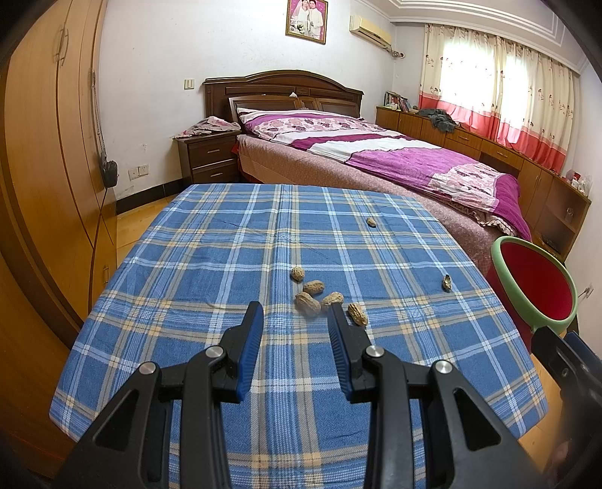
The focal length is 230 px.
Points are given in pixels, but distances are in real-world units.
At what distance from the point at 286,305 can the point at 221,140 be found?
1682mm

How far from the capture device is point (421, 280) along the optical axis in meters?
0.28

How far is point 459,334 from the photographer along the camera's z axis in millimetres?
210

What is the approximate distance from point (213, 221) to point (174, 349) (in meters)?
0.24

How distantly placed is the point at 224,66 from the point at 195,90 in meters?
0.34

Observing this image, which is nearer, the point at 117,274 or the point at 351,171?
the point at 117,274

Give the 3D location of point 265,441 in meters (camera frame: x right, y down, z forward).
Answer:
(-0.025, 0.147, 0.129)

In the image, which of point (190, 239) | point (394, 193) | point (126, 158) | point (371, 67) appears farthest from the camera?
point (371, 67)

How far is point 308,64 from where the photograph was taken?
1956 millimetres

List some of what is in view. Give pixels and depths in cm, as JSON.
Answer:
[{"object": "blue plaid table", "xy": [188, 282], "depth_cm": 26.1}, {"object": "single peanut", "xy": [371, 221], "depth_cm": 39.7}]

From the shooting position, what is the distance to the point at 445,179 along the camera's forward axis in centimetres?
77.3

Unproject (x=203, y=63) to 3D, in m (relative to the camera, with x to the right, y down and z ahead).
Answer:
(-0.801, -1.569, 1.354)

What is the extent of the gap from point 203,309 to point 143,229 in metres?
1.53

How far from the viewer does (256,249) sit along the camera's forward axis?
32.2cm

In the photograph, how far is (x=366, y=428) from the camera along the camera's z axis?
0.456 feet

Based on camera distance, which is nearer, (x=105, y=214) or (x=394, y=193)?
(x=394, y=193)

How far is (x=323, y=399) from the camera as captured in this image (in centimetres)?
16.2

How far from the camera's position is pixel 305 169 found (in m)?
1.18
